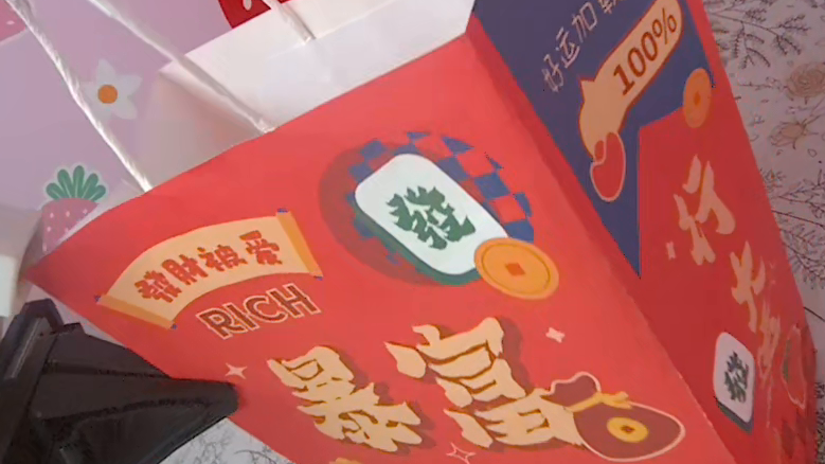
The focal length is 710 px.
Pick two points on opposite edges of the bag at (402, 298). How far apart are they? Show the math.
Physical size ≈ 24.1 cm
Edges: (188, 376), (757, 170)
Size in the image = sqrt((757 - 188)^2 + (376 - 170)^2) = 605 px
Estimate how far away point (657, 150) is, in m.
0.207
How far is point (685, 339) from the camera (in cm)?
21.6
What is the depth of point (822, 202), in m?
0.401
